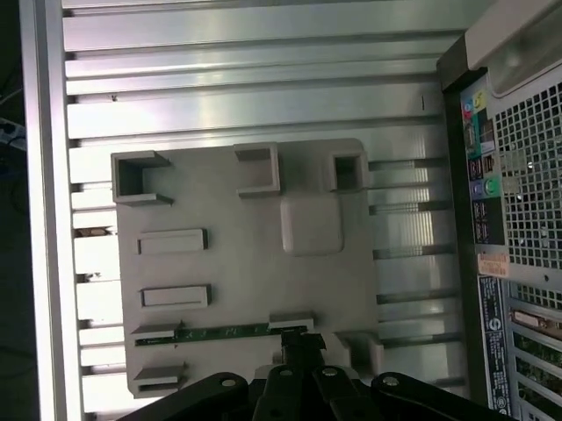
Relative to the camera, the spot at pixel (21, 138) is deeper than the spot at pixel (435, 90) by 79.5 cm.
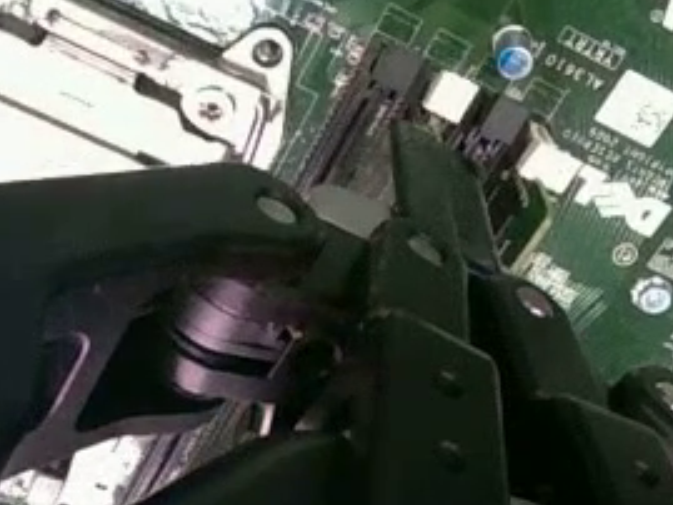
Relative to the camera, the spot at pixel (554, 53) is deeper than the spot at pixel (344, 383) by 7.9 cm.
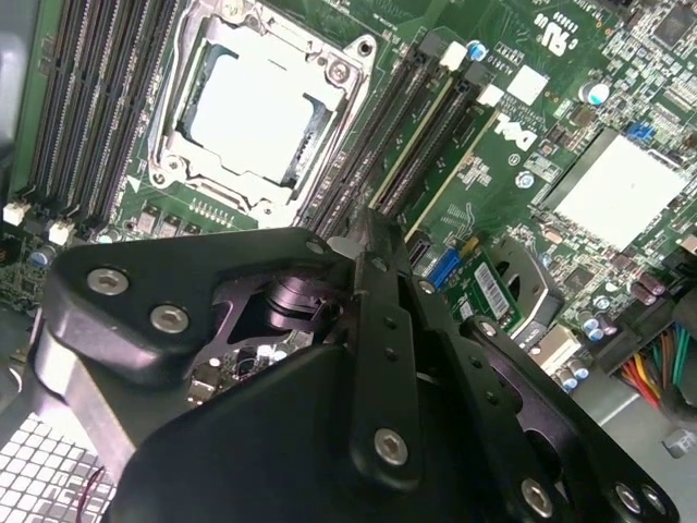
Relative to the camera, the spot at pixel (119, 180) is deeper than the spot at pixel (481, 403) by 11.9 cm.
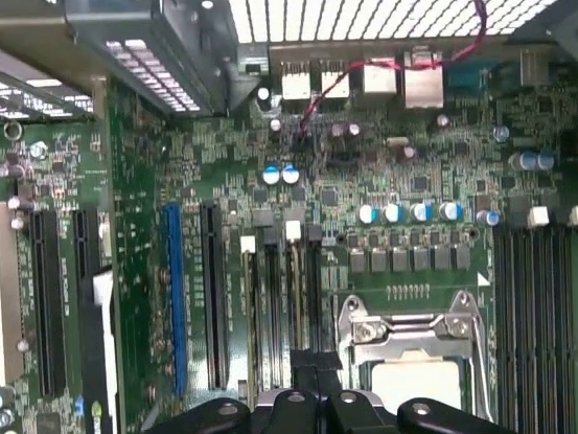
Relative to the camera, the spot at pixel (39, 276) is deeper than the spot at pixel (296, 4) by 6.1 cm.
